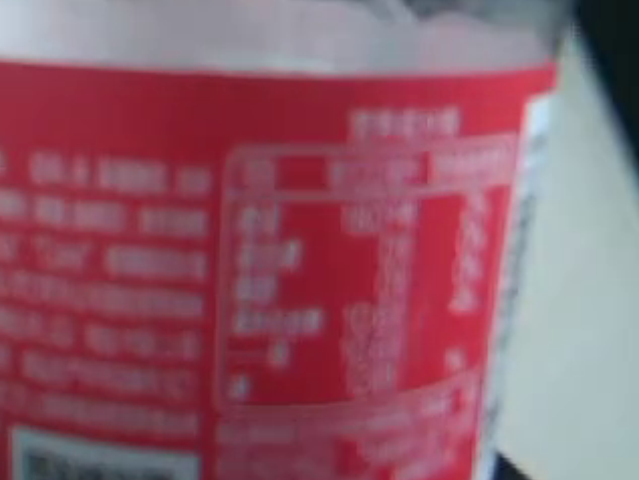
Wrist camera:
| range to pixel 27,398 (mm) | 62 |
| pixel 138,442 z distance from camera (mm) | 61 |
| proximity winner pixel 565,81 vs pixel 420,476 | pixel 420,476 |
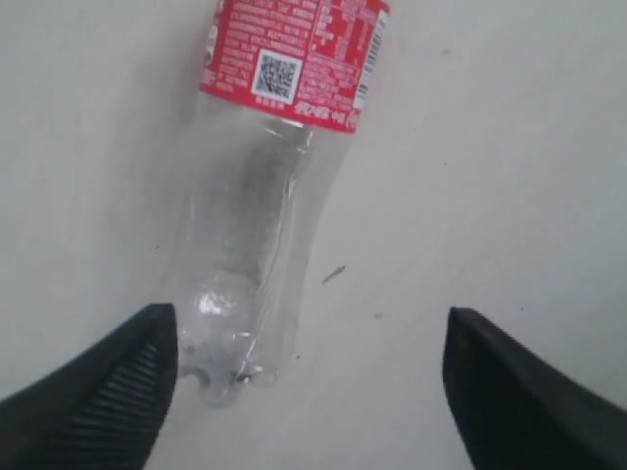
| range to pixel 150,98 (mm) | 220 |
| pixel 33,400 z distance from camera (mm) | 74 |
